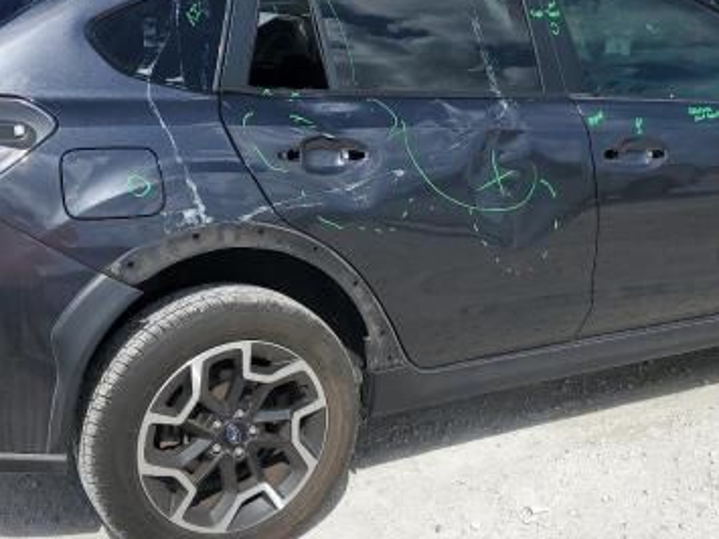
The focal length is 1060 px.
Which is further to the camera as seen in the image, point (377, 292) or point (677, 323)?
point (677, 323)

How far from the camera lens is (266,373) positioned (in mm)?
2946

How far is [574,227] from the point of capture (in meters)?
3.28

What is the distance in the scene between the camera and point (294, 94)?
116 inches

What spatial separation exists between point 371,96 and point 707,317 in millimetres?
1561

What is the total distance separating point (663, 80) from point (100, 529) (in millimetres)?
2328

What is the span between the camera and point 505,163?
10.3ft

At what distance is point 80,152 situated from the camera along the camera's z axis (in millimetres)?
2653

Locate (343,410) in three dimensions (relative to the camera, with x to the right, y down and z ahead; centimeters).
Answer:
(-5, 41, 308)

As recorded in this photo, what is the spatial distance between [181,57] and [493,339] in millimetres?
1271

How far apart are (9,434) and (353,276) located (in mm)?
986

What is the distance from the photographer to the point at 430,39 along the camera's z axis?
10.4 ft

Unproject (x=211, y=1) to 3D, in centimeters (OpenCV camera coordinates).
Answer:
(-40, -73, 290)

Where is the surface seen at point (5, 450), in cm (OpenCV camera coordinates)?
(-90, 46, 277)

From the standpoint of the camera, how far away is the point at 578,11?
3413 millimetres

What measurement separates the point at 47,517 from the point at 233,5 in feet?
5.44

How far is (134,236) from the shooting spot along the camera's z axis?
106 inches

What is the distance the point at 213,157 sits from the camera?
279 cm

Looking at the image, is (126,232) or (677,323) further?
(677,323)

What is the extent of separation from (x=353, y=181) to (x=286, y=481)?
88cm

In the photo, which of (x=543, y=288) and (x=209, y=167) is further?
(x=543, y=288)
